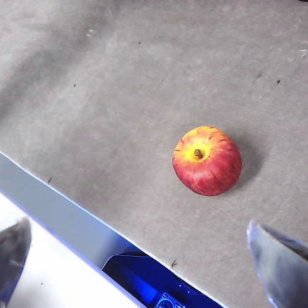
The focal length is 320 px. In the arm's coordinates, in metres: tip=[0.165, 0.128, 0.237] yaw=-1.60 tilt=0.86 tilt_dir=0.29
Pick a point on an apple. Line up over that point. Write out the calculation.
Apple: pixel (206, 160)
Where the gripper would land: (213, 281)
Gap right in the image ≈ 0.012 m (measured parallel to the ground, though from here the point appears left of the landing spot)
Gap up in the image ≈ 0.106 m
Image right, in the arm's axes = (cos(yaw), sin(yaw)) = (cos(-1.60), sin(-1.60)) = (-0.029, -1.000)
Image up, in the arm's axes = (-sin(yaw), cos(yaw)) = (1.000, -0.029)
Move = gap right * image right + gap up * image up = 0.012 * (-0.029, -1.000) + 0.106 * (1.000, -0.029) = (0.106, -0.015) m
Goal = tip + move = (0.165, 0.128) + (0.106, -0.015) = (0.271, 0.113) m
Distance to move = sqrt(0.106^2 + (-0.015)^2) = 0.107 m
Lined up already (within 0.02 m)? 0.107 >= 0.02, so no
